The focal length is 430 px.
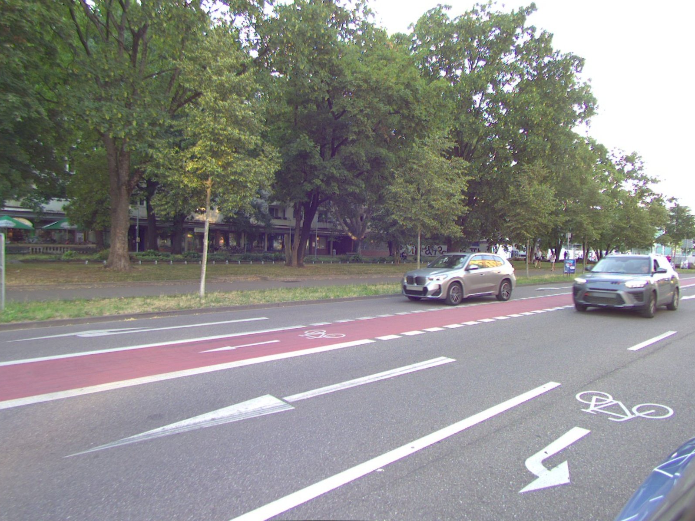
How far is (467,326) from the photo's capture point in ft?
29.8

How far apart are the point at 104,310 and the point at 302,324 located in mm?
4629

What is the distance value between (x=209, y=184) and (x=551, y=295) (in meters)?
12.8

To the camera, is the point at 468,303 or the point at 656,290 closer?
the point at 656,290

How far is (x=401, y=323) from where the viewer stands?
9295 millimetres

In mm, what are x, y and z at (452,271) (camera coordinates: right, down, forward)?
(3189, 309, 13444)

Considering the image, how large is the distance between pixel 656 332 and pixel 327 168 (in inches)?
462

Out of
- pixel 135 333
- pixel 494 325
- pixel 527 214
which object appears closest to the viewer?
pixel 135 333

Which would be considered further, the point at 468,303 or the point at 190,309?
the point at 468,303

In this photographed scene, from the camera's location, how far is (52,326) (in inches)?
323

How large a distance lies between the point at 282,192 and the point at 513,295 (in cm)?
1032

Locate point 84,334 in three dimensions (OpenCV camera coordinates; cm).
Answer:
(-476, 129, 753)

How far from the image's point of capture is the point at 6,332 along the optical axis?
7663 mm

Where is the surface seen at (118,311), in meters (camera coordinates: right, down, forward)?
(-5.27, 1.12, 9.61)

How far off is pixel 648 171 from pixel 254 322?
5829 cm

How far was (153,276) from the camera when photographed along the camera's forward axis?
16274 millimetres

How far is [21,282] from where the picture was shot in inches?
512

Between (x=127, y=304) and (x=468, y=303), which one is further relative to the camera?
(x=468, y=303)

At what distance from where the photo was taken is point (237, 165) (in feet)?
36.3

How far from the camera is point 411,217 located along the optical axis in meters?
18.8

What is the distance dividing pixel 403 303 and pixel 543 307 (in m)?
3.93

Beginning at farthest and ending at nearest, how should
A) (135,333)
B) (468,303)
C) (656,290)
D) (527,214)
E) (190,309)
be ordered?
(527,214) → (468,303) → (656,290) → (190,309) → (135,333)

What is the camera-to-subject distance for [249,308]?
452 inches
